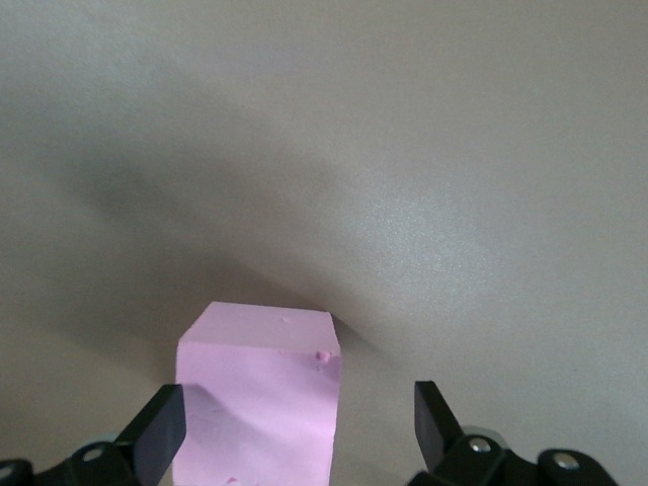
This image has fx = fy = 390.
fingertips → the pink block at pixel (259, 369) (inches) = 0.9
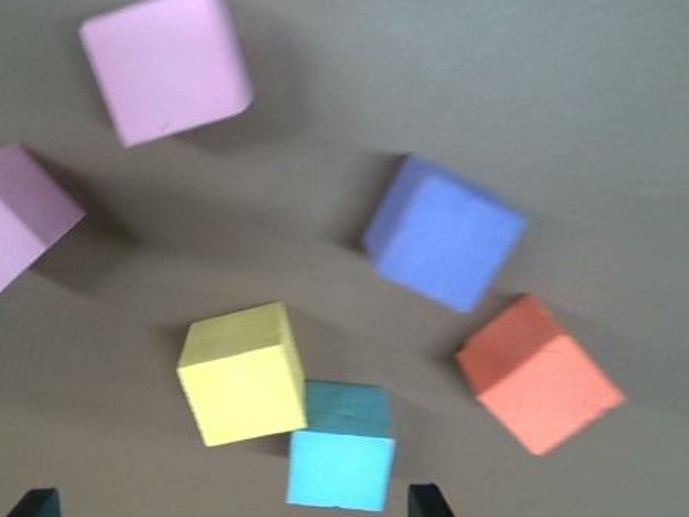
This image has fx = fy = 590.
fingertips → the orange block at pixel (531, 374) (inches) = 9.3
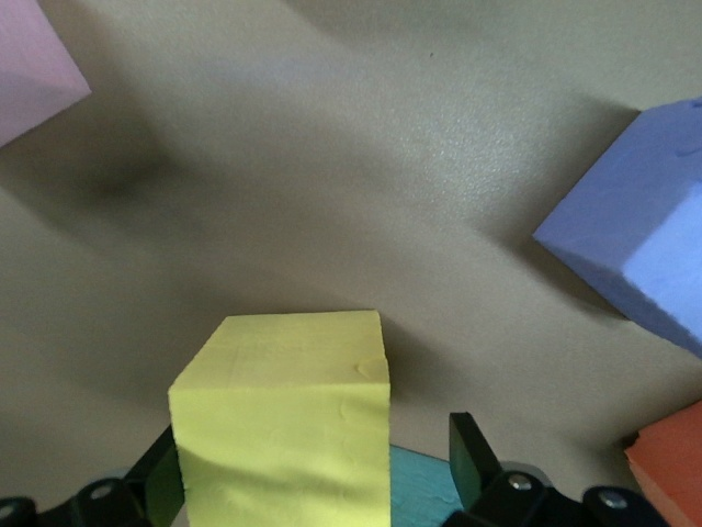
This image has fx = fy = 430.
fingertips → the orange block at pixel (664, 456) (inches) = 5.3
